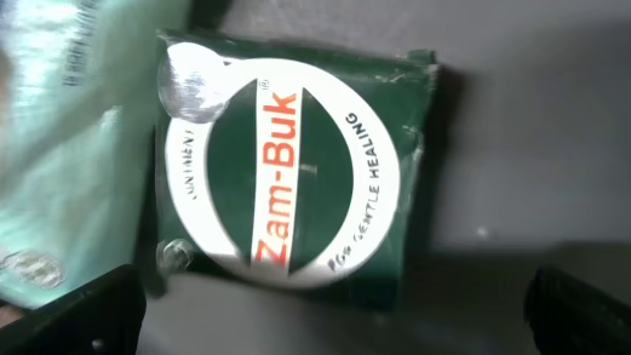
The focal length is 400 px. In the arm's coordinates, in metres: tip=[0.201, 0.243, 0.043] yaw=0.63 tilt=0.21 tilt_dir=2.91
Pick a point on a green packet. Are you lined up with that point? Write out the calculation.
Green packet: pixel (290, 144)
Where the gripper would land: (329, 286)
Error right in the picture ≈ -0.009 m
Error up in the picture ≈ 0.035 m
Picture right, in the arm's axes = (cos(yaw), sin(yaw)) = (cos(0.63), sin(0.63)) = (0.808, 0.589)
Picture up, in the arm's axes = (-sin(yaw), cos(yaw)) = (-0.589, 0.808)
Move = error right × picture right + error up × picture up = -0.009 × (0.808, 0.589) + 0.035 × (-0.589, 0.808) = (-0.028, 0.023) m
New position = tip + move = (0.201, 0.243) + (-0.028, 0.023) = (0.173, 0.266) m
Distance to move = √((-0.028)² + 0.023²) = 0.036 m
Lined up (within 0.02 m)? 0.036 ≥ 0.02, so no
